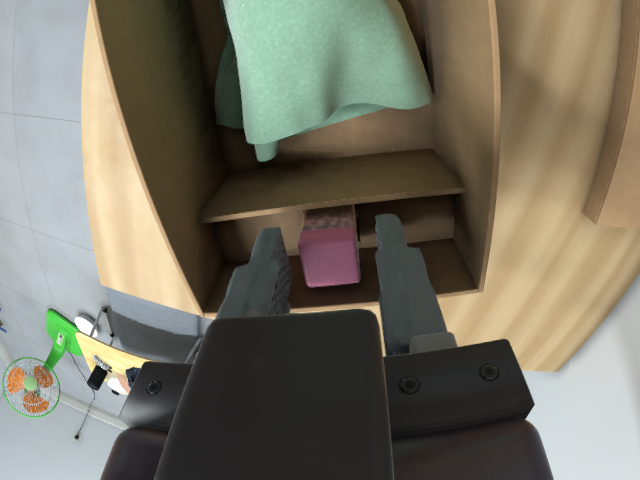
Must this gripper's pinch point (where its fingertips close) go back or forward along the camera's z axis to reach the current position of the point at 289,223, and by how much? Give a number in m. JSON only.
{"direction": "forward", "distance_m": 0.028}

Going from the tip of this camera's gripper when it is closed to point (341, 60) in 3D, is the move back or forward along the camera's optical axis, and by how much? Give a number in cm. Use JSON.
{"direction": "back", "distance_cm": 1.9}

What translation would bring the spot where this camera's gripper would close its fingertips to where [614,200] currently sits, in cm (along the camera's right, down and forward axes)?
(23.3, -3.5, 3.5)

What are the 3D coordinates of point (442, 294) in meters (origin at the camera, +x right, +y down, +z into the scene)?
(0.058, 0.026, 0.150)

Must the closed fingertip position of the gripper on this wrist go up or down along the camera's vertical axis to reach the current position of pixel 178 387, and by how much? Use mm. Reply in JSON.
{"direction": "down", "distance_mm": 33}

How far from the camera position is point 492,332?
1.004 ft

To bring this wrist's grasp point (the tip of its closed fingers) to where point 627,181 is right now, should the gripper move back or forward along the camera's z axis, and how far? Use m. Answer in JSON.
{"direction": "forward", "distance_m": 0.025}

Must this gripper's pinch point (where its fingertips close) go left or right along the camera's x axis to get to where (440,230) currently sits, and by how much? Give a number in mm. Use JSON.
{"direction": "right", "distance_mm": 64}

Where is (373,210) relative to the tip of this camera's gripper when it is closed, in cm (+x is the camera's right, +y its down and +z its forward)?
(2.4, -1.9, 2.1)

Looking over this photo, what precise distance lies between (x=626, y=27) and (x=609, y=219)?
0.516ft

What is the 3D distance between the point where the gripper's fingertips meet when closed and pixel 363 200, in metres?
0.03

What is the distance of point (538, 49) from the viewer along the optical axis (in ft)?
0.54

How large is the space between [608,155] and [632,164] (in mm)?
24

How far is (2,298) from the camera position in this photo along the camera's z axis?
62.27 inches

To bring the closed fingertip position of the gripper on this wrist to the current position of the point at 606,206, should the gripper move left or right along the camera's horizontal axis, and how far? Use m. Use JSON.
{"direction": "right", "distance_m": 0.226}

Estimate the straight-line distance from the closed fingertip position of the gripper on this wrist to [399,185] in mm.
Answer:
46

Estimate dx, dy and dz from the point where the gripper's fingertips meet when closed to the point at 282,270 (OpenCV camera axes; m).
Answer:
(-0.022, 0.011, -0.013)

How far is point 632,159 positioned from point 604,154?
1.01 inches

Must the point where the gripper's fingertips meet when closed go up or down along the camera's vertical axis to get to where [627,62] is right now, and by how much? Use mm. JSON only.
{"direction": "up", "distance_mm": 134}

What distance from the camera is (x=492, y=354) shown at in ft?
0.21
